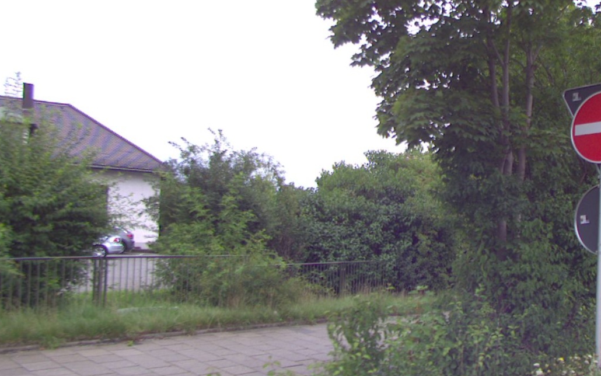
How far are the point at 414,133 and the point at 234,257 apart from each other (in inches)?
234

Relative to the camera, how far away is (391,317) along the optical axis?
1219cm

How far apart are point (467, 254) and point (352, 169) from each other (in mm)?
10651

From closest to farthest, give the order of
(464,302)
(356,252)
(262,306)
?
1. (464,302)
2. (262,306)
3. (356,252)

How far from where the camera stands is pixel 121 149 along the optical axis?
38570 millimetres

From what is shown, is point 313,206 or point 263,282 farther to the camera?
point 313,206

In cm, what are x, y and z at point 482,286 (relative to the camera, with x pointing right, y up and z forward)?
(205, -107, 628)

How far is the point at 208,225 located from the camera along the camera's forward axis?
12455 millimetres

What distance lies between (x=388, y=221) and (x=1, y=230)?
379 inches

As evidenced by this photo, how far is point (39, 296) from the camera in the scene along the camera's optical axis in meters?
9.40

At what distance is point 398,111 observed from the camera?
5.47 metres

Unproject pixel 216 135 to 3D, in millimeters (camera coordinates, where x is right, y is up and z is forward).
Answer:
(-1726, 1055, 12763)

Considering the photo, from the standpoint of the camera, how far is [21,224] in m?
9.31

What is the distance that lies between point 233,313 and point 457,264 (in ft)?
14.9

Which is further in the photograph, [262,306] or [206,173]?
[206,173]

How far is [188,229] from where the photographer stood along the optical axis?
12.3m

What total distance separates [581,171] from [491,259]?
255 cm

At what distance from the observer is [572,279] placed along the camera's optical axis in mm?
6219

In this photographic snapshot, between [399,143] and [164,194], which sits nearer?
[399,143]

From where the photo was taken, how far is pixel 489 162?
6721mm

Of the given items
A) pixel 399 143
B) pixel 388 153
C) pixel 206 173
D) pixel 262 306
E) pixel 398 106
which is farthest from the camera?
pixel 388 153

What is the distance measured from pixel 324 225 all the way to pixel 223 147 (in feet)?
11.5

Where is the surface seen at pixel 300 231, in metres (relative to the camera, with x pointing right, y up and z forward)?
(0.03, -1.00, 13.99)
